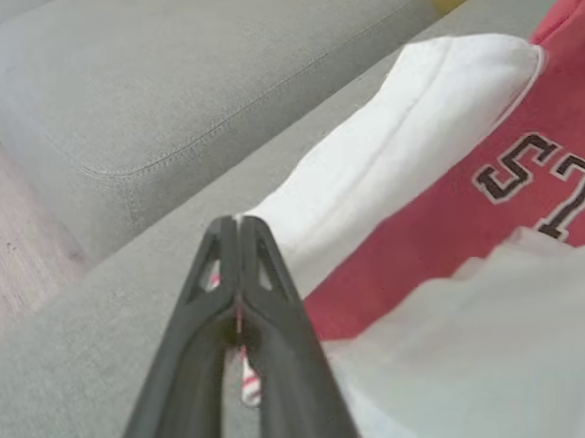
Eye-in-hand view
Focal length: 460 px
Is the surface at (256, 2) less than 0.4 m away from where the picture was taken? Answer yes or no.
No
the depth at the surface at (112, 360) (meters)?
~0.229 m
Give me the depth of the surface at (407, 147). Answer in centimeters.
~14.2 cm
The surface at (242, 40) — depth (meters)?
~0.574 m
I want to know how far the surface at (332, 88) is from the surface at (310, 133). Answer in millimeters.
~198 mm
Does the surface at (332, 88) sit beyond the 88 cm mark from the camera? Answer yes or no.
No
